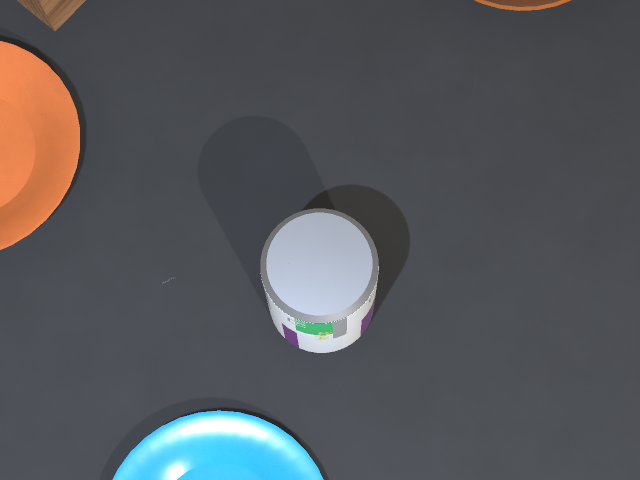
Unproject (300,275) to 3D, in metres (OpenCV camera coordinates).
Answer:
(-0.012, 0.022, 0.749)

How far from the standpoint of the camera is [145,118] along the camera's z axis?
2.940ft

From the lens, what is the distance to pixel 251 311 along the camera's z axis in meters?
0.855

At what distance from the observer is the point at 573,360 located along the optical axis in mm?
842

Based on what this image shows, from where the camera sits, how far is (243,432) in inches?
32.29

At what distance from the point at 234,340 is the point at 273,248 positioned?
12.1 cm

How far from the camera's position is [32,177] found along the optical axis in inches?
34.62

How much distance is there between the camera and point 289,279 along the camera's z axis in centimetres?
74.8

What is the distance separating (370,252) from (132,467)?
0.223m

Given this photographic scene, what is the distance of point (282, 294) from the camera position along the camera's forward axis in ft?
2.446

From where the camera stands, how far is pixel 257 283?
86.1cm

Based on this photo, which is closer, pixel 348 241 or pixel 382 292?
pixel 348 241

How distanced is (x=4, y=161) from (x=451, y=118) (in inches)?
12.96

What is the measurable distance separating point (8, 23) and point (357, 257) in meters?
0.355

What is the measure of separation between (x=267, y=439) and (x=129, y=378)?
0.353 ft

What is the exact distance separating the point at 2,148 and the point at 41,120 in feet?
0.115

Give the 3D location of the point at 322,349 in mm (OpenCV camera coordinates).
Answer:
(2, 75, 829)

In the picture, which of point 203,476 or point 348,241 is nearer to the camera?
point 348,241

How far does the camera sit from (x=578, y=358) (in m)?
0.843

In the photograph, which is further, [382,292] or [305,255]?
[382,292]

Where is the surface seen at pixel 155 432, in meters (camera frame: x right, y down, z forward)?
(-0.111, 0.130, 0.819)
